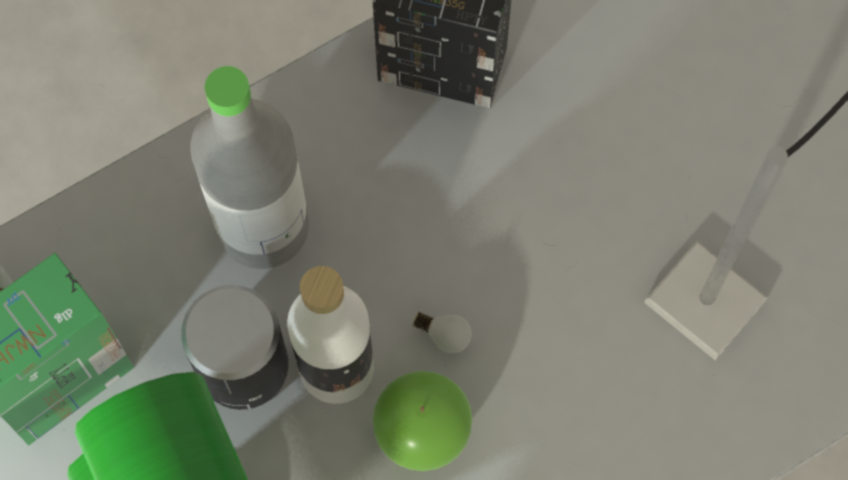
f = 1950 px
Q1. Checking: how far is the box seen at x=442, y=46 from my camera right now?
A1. 154 cm.

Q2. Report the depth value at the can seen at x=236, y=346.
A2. 146 cm.

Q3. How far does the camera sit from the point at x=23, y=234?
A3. 161 cm.

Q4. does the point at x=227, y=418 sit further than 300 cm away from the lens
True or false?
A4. False.

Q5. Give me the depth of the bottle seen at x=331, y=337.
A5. 141 cm.

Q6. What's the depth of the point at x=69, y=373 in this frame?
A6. 147 cm.

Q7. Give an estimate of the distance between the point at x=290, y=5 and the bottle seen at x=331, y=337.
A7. 109 cm.

